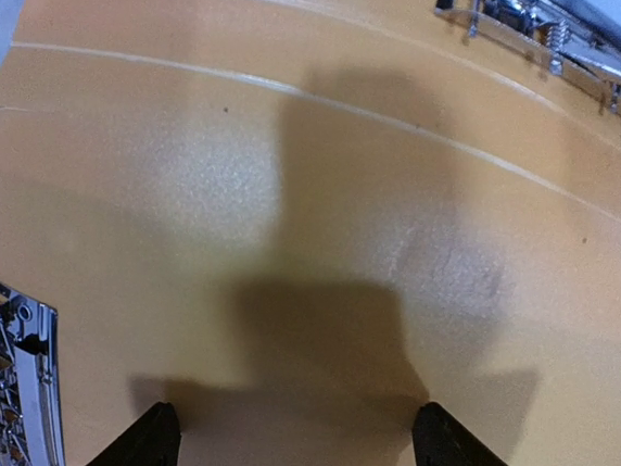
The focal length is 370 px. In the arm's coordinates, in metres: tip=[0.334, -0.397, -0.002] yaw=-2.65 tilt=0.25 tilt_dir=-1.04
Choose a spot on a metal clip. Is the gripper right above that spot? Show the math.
Metal clip: at (11, 327)
Spot straight below the gripper: (295, 425)
Gap right in the picture ≈ -0.088 m
Gap up in the picture ≈ 0.024 m
Picture right, in the arm's axes = (cos(yaw), sin(yaw)) = (cos(-2.65), sin(-2.65)) = (-0.882, -0.472)
Picture up, in the arm's axes = (-sin(yaw), cos(yaw)) = (0.472, -0.882)
Move = gap right · picture right + gap up · picture up = -0.088 · (-0.882, -0.472) + 0.024 · (0.472, -0.882) = (0.089, 0.020) m
Target = tip + move = (0.334, -0.397) + (0.089, 0.020) = (0.423, -0.377) m
Distance to move = √(0.089² + 0.020²) = 0.091 m
Lined up (within 0.02 m)? 0.091 ≥ 0.02, so no
